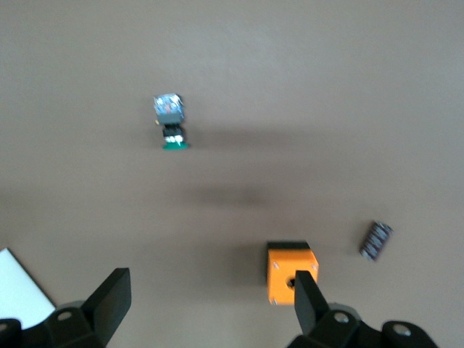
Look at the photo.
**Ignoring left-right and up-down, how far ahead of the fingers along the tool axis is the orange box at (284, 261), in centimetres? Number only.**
25.9

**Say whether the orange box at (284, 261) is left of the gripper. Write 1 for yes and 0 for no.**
0

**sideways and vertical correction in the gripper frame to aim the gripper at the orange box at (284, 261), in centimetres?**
9.2 to the right, 10.5 down

